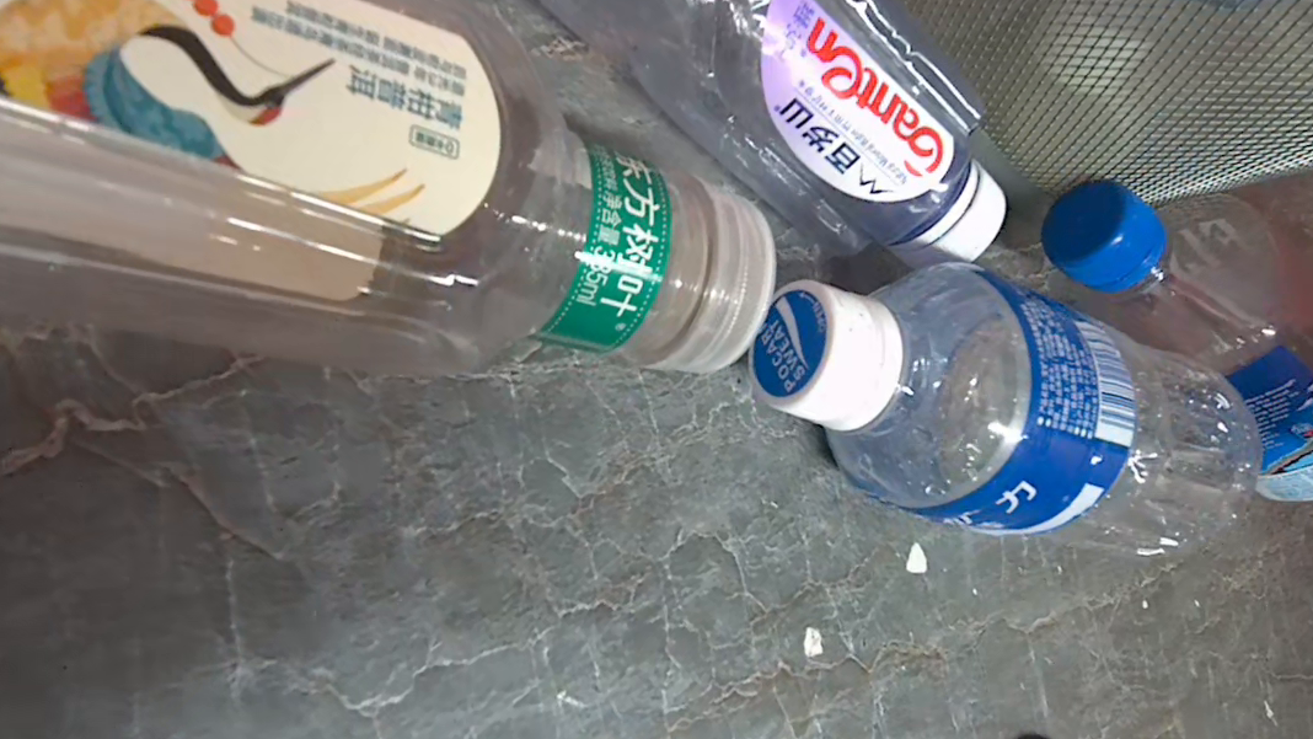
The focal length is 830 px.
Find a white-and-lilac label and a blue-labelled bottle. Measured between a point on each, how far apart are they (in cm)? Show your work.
White-and-lilac label: at (857, 128), depth: about 19.9 cm
Blue-labelled bottle: at (1005, 421), depth: about 19.1 cm
Offset in the image plane: about 7.2 cm
Depth offset = 19.9 - 19.1 = 0.8 cm
Total distance = sqrt(offset in the image plane^2 + depth offset^2) = sqrt(7.2^2 + 0.8^2) = 7.2 cm
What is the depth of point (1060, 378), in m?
0.195
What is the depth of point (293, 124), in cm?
11.6
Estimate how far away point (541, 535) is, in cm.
19.0
